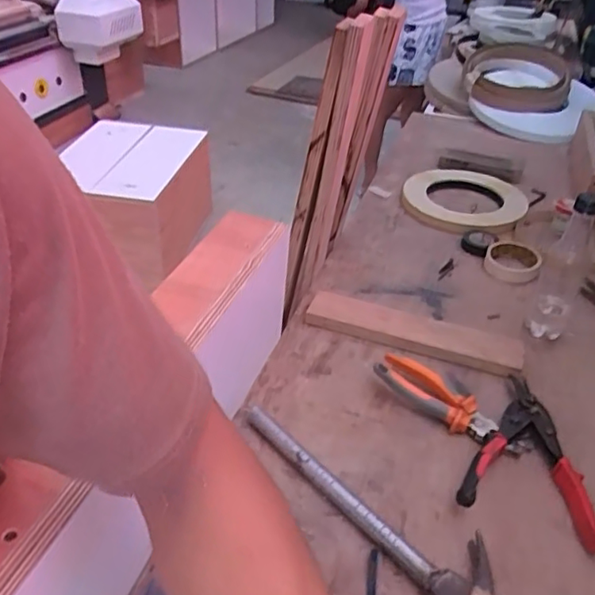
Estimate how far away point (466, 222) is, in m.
1.128
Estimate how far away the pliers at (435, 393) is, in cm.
72.5
